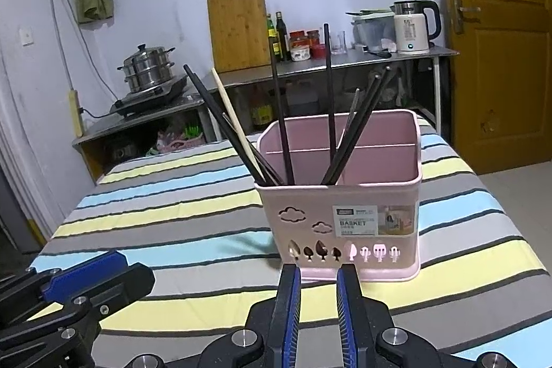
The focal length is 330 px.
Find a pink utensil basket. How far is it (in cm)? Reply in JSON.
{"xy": [360, 221], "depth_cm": 27.5}
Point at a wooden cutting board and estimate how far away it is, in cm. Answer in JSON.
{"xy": [237, 11], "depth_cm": 145.9}
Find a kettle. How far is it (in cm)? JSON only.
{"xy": [410, 18], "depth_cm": 116.2}
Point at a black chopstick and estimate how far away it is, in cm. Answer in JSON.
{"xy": [284, 133], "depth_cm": 30.3}
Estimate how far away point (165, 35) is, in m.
1.513
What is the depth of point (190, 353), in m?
0.262
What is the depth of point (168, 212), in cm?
49.0
